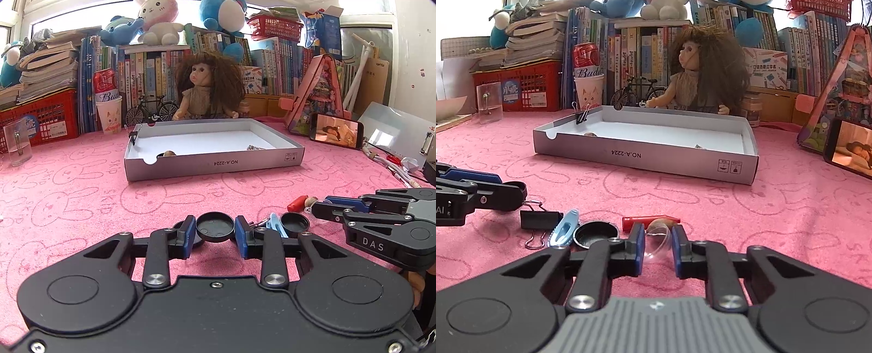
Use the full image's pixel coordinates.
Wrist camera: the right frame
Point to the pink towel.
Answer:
[798, 217]

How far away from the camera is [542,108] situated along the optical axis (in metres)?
0.692

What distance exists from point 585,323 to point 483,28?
3.620ft

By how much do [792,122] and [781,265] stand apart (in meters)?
0.593

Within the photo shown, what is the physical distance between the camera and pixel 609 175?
29.1cm

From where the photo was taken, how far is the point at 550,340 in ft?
0.142

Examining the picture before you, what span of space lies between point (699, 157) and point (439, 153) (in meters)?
0.456

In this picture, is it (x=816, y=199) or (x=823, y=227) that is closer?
(x=823, y=227)

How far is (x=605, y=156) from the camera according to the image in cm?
31.6

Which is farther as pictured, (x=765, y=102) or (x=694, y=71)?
(x=765, y=102)

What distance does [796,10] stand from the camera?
508mm

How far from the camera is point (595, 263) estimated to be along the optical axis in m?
0.079

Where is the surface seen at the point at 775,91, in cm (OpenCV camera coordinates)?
(29.4, -20.8, 55.0)

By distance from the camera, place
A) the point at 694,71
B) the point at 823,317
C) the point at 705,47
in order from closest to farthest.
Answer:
the point at 823,317 → the point at 705,47 → the point at 694,71

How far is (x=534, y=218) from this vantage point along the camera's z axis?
18.7 cm

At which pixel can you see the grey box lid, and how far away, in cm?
(646,157), 30.1 cm

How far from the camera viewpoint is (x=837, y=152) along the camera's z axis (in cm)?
34.4

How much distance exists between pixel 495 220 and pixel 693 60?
474 mm

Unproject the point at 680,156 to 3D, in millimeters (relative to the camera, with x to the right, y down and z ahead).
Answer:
(30, -23, 289)
